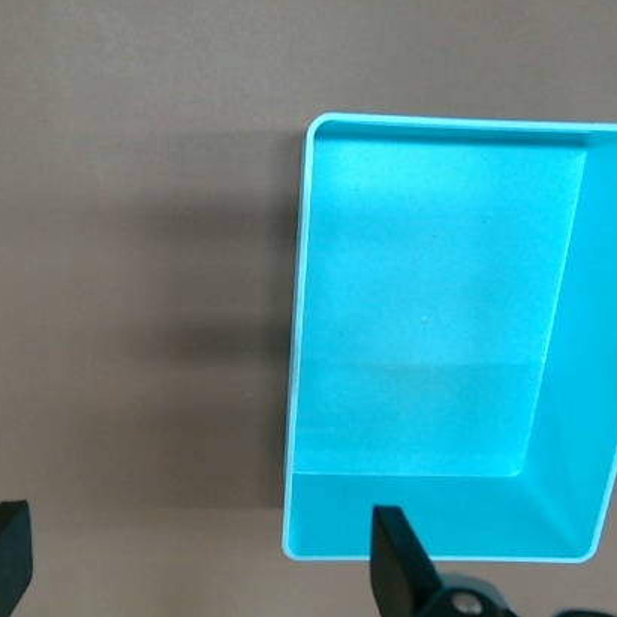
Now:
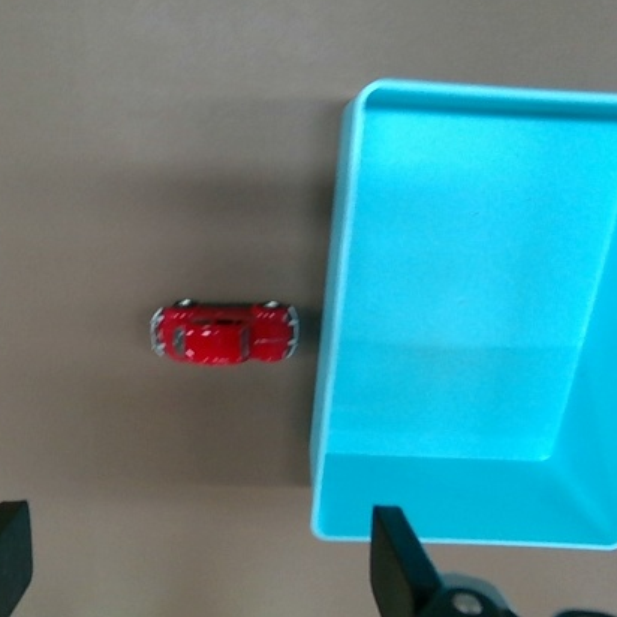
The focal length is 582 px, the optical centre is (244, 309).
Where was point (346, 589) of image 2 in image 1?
[326, 611]
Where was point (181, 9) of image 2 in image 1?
[148, 51]
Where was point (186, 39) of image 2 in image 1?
[153, 78]
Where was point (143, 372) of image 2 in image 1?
[119, 396]
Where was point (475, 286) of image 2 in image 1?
[438, 307]
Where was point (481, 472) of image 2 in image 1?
[452, 489]
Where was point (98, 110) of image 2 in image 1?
[71, 145]
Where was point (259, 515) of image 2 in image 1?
[237, 537]
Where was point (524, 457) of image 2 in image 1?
[495, 473]
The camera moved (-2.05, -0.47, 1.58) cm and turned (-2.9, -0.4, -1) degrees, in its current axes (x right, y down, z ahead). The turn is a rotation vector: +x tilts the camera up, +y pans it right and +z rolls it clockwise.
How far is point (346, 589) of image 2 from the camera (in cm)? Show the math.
In image 1: (326, 611)
Lens distortion: small
With the camera's turn undone = (326, 611) rotated by (2.9, 0.4, 1) degrees = (323, 576)
Parallax in x = 323 − 346 = -23 px
Pixels from centre = 323 − 244 = 79 px
Depth = (focal length × move right − pixels from centre × move ahead) ÷ parallax = (582 × (-2.05) − 79 × 1.58) ÷ (-23) = (-1193.1 − 124.82) ÷ (-23) = -1317.92 ÷ (-23) = 57.3 cm
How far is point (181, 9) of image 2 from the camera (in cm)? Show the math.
In image 1: (148, 51)
Lens distortion: small
With the camera's turn undone = (148, 51) rotated by (2.9, 0.4, 1) degrees = (155, 14)
Parallax in x = 155 − 181 = -26 px
Pixels from centre = 155 − 244 = -89 px
Depth = (focal length × move right − pixels from centre × move ahead) ÷ parallax = (582 × (-2.05) − (-89) × 1.58) ÷ (-26) = (-1193.1 − (-140.62)) ÷ (-26) = -1052.48 ÷ (-26) = 40.5 cm
